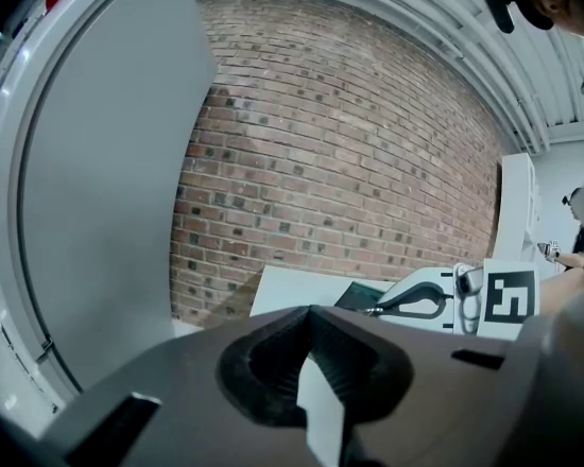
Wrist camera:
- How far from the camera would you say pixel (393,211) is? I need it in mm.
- 674 mm
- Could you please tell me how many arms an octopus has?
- An octopus has eight arms.
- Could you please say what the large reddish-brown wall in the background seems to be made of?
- It seems to be made of bricks joined with mortar.
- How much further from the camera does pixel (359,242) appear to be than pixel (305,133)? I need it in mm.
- 91 mm
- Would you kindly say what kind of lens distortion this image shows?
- Wide-angle, fisheye-like curving
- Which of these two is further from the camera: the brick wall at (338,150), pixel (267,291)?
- The brick wall at (338,150)
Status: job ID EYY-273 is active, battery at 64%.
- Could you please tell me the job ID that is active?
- The active job ID is EYY-273.
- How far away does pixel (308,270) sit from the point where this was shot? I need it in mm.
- 677 mm
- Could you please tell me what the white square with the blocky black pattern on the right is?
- A fiducial marker
